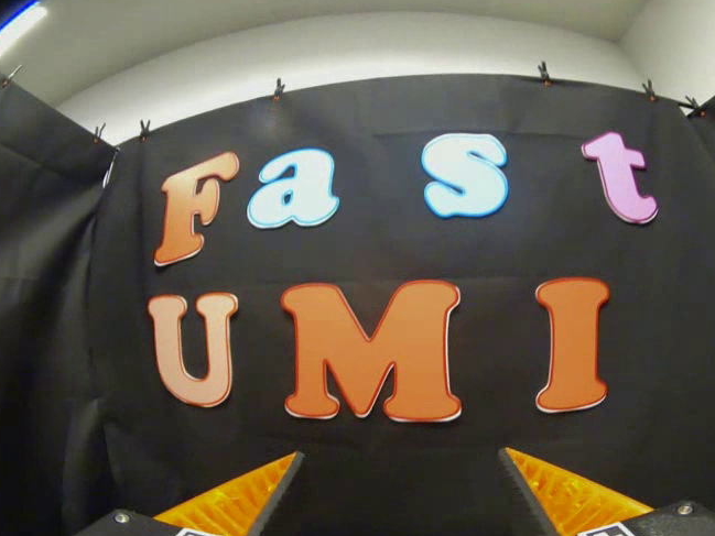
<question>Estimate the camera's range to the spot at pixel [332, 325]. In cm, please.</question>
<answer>Maybe 67.5 cm.</answer>
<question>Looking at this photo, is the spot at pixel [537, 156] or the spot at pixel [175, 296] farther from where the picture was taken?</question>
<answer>The more distant is the spot at pixel [175, 296].</answer>
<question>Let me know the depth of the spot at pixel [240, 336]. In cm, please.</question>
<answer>Looks like 72.5 cm.</answer>
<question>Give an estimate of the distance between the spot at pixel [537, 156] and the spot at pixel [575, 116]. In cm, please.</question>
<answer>I'd say 19.9 cm.</answer>
